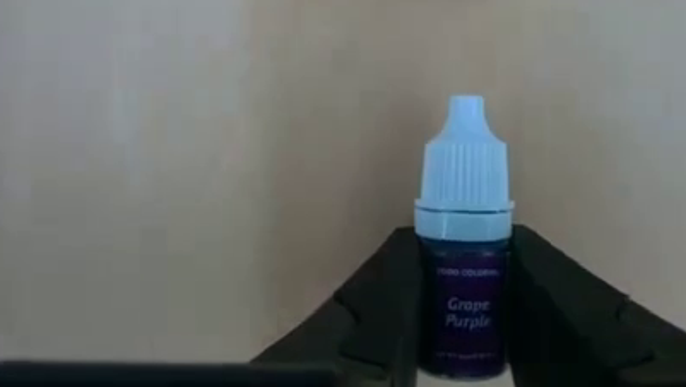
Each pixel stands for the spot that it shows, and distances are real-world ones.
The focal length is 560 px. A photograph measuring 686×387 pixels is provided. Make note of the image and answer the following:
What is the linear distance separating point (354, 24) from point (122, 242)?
5.8 cm

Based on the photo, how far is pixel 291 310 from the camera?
0.349 ft

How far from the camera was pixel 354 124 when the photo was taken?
103 millimetres

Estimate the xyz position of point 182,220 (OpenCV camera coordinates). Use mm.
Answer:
(-29, 5, 104)

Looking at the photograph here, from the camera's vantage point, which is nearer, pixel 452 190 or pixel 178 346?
pixel 452 190

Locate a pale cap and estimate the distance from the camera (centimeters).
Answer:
[464, 168], 8.6 centimeters

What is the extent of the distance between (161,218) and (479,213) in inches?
2.24

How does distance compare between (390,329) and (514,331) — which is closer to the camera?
(390,329)

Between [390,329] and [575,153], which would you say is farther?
[575,153]

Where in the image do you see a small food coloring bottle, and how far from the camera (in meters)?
(464, 269), 0.087 meters

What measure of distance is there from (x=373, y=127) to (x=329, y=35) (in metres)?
0.02

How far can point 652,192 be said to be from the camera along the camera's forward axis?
0.349 ft

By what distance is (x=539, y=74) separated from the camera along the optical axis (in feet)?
0.34

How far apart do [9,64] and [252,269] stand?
5.5cm

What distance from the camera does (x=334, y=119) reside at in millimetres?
103

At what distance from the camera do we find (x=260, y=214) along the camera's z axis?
0.10m

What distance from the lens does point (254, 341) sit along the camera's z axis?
107mm

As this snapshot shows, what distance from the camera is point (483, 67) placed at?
0.336 feet

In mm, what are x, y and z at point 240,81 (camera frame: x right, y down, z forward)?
(-18, -20, 101)
